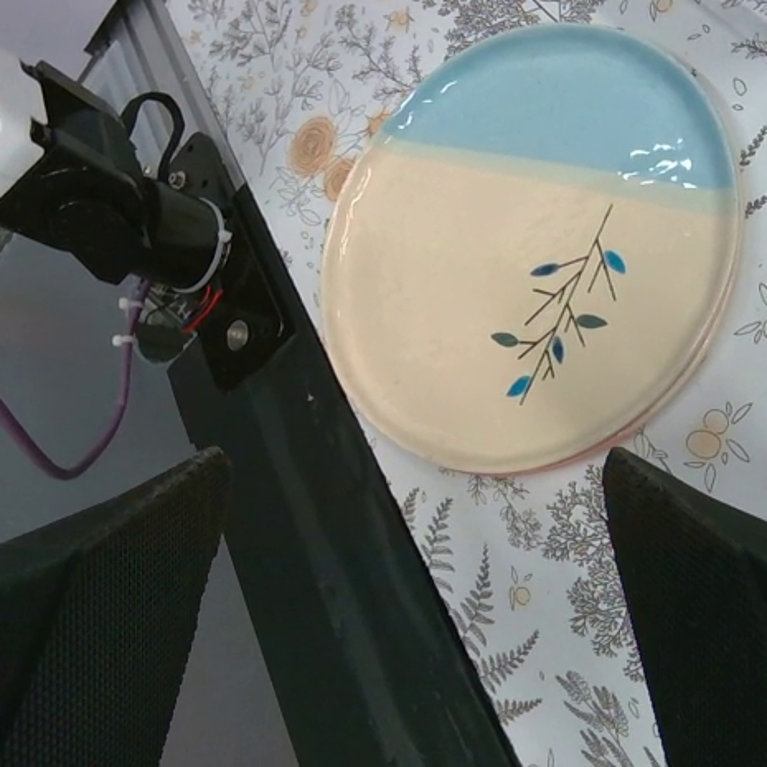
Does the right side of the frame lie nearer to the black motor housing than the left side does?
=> No
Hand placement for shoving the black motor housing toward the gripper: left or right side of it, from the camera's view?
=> Left
